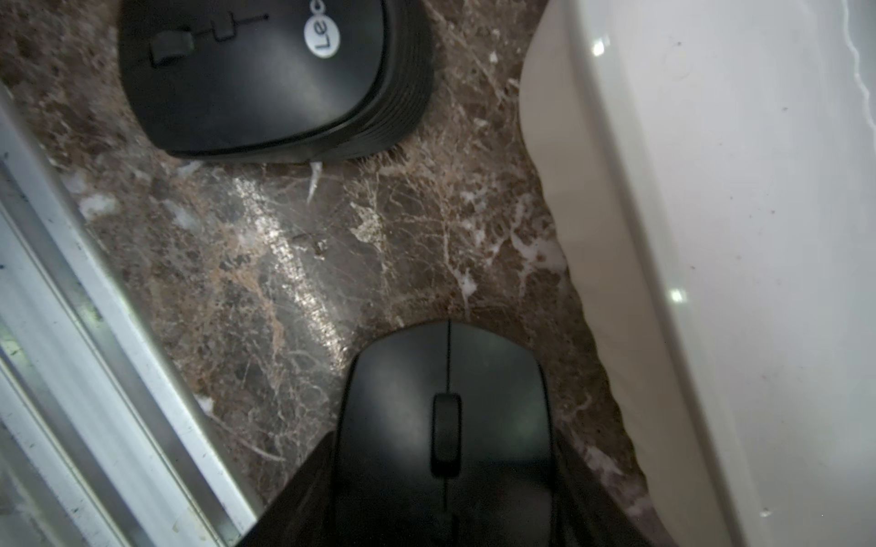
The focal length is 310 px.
forward TCP travel left to the black mouse seen at (257, 80) ... 3.8 centimeters
the black mouse seen at (257, 80) left or right of hand ... left
Wrist-cam up/down from the tool axis toward the black mouse seen at (257, 80) ... up
